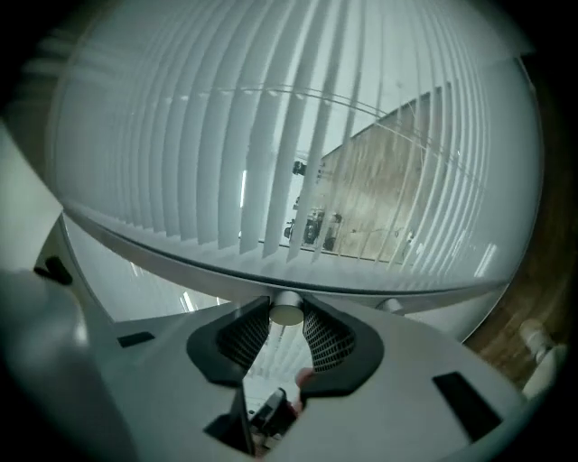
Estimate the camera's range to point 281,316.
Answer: 0.106 meters.
